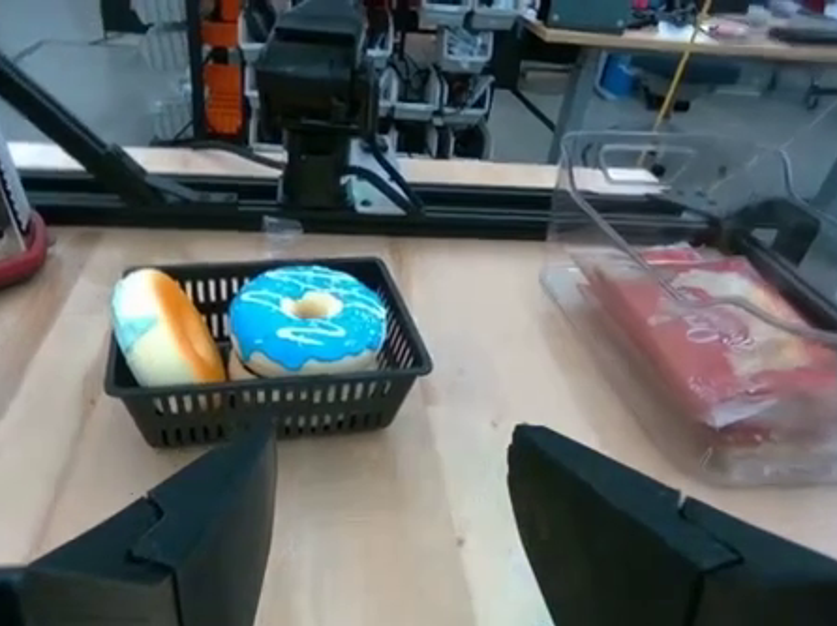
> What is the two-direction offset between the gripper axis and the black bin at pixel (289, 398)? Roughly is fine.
Aligning the claw with the black bin at pixel (289, 398) in the gripper frame takes 3cm left and 7cm down.
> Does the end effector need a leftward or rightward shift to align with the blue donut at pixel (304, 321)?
Left.
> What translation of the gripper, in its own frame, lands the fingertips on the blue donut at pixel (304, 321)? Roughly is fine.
It's 2cm left, 4cm down and 19cm forward in the gripper's frame.
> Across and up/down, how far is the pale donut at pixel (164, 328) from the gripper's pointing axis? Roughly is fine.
Move 9cm left and 4cm down.
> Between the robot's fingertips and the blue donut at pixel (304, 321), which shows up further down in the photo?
In the photo, the robot's fingertips appear further down.
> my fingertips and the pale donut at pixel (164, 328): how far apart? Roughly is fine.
About 20cm.
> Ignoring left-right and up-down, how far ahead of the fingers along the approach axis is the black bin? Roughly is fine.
Something like 17cm.
